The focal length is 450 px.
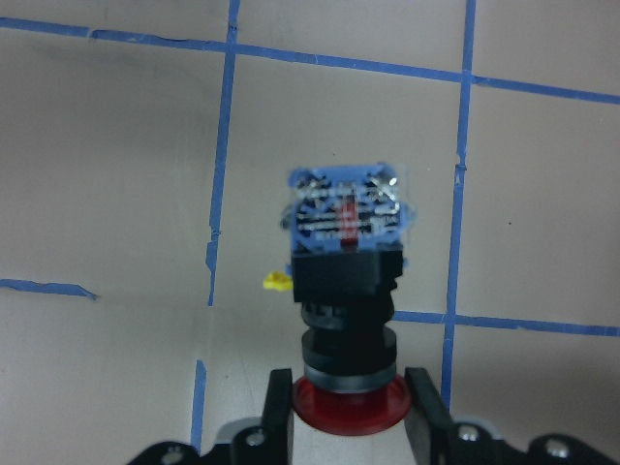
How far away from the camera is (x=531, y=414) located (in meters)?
0.452

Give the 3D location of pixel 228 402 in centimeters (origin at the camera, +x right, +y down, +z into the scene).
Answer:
(-8.1, 16.1, 42.2)

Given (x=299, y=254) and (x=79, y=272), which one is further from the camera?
(x=79, y=272)

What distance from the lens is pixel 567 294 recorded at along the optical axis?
0.462 m

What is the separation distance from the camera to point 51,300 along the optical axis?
0.411 metres

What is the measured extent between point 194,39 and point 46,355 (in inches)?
12.88

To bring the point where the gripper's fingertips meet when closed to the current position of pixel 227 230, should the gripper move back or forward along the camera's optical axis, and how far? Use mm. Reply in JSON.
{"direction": "forward", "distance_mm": 269}

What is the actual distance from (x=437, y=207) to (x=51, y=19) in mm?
414

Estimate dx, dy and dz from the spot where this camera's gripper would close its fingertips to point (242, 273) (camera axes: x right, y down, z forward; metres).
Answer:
(-0.080, -0.018, 0.269)

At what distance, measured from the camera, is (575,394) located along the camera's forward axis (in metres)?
0.457

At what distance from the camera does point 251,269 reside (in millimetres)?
430

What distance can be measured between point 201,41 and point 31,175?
0.204 m

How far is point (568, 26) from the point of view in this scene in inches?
18.77

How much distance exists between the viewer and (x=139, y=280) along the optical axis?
419 millimetres

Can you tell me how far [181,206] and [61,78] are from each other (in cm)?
16.4

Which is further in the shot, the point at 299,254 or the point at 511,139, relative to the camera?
the point at 511,139

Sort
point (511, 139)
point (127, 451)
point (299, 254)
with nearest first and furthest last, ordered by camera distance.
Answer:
point (299, 254), point (127, 451), point (511, 139)

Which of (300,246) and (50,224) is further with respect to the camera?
(50,224)

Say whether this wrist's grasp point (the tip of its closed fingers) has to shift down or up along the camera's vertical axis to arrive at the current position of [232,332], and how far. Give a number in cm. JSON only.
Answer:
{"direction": "down", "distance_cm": 3.8}

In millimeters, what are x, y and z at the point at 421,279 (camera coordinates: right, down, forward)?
(107, 48, 447)

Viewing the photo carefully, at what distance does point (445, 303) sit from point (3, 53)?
0.486 metres

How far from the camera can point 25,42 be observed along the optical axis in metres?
0.419

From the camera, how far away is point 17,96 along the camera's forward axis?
0.416m

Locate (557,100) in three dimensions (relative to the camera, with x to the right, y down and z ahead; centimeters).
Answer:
(25.6, -13.9, 47.1)

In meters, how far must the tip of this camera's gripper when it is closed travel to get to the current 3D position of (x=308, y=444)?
0.304

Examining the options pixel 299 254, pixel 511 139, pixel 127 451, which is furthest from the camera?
pixel 511 139

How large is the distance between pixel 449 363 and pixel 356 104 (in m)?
0.275
